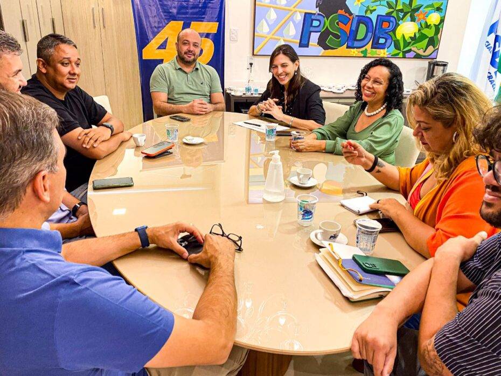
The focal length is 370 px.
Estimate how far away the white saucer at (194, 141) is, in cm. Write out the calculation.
Opposite edges: (182, 139), (204, 141)
Physical span ≈ 14.3 cm
Apparent span = √((204 - 182)² + (141 - 139)²) = 22 px
Distance = focal length · physical span / apparent span = 370 · 14.3 / 22 = 240.5 cm
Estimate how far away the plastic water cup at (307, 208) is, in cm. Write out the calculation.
Opposite edges: (307, 194), (307, 226)
Physical span ≈ 11.9 cm
Apparent span = 226 - 194 = 32 px
Distance = focal length · physical span / apparent span = 370 · 11.9 / 32 = 137.6 cm
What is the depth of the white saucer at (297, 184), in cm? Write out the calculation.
Opposite edges: (289, 181), (317, 183)
Physical span ≈ 13.7 cm
Apparent span = √((317 - 289)² + (183 - 181)²) = 28 px
Distance = focal length · physical span / apparent span = 370 · 13.7 / 28 = 181.0 cm
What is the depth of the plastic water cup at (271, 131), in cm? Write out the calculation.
Opposite edges: (271, 123), (270, 141)
Physical span ≈ 11.9 cm
Apparent span = √((271 - 270)² + (141 - 123)²) = 18 px
Distance = focal length · physical span / apparent span = 370 · 11.9 / 18 = 244.6 cm
